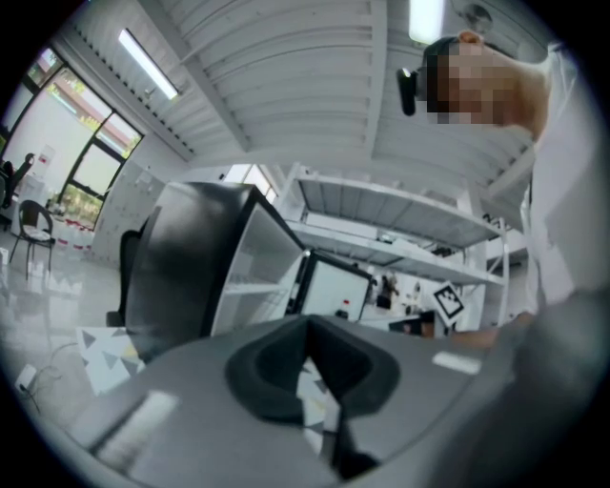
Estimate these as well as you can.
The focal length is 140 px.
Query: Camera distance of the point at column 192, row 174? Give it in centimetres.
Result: 282.0 centimetres
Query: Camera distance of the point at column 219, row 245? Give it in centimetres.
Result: 19.3 centimetres
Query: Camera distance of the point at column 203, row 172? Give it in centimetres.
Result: 309.4 centimetres
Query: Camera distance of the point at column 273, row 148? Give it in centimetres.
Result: 204.4 centimetres
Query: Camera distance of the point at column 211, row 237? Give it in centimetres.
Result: 20.0 centimetres
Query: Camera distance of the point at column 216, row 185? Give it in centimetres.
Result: 23.1 centimetres
